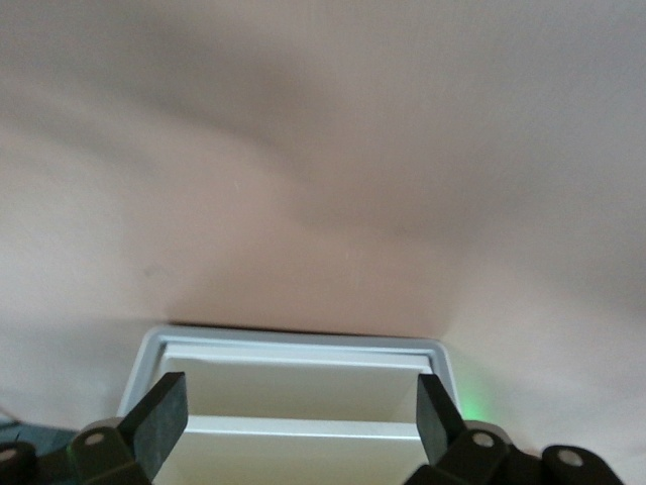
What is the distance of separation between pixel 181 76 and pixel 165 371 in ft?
0.870

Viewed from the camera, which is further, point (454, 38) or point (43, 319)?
point (43, 319)

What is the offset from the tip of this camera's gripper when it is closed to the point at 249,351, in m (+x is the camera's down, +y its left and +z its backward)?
(0.037, 0.062, -0.206)

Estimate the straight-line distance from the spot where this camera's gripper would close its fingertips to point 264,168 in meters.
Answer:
0.135

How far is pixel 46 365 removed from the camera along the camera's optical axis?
452 millimetres

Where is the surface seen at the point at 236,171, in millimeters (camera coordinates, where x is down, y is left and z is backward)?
(-46, 55, -239)

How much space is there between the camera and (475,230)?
27.2 centimetres

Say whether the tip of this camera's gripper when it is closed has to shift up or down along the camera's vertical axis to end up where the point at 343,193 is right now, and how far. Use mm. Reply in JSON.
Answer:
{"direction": "up", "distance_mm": 96}

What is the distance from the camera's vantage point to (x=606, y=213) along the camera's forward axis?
10.10 inches

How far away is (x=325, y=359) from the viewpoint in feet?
1.227

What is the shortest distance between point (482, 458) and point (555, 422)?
585 mm

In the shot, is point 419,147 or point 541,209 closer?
point 419,147

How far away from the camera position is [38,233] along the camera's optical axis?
28.5cm

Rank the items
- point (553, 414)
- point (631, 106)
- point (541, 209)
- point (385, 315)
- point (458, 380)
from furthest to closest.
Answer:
point (553, 414)
point (458, 380)
point (385, 315)
point (541, 209)
point (631, 106)

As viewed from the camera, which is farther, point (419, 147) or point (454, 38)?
point (419, 147)

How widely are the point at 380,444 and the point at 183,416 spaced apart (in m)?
0.234

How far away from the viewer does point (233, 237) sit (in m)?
0.284

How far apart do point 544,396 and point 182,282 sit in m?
0.456

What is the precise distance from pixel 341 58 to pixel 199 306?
0.253m

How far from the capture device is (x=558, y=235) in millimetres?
273

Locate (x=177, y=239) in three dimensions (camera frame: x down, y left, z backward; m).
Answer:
(-0.005, 0.110, -0.288)

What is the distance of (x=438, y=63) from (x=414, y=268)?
0.158m

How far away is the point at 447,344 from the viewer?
1.289 ft

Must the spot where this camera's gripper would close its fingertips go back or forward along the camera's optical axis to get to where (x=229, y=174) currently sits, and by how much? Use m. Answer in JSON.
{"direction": "forward", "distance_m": 0.077}

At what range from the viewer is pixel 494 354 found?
0.407 meters

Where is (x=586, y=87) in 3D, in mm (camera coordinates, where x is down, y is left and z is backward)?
(-80, -130, -194)

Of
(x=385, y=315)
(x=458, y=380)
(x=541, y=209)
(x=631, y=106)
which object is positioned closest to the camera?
(x=631, y=106)
